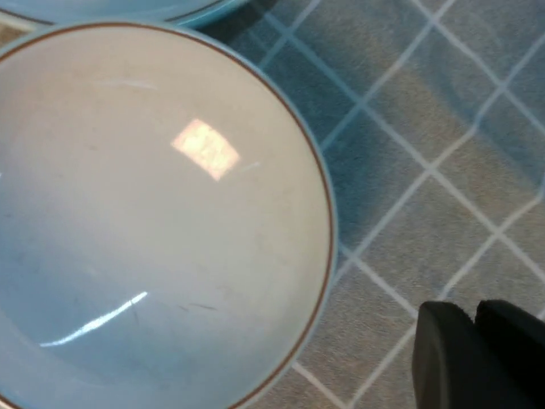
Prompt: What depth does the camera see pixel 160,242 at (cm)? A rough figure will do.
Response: 20 centimetres

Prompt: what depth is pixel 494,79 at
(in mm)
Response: 213 millimetres

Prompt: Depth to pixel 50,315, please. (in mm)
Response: 187 millimetres

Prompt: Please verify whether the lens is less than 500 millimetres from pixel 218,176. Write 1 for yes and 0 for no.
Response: 1

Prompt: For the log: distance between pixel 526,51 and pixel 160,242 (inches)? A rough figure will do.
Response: 7 inches

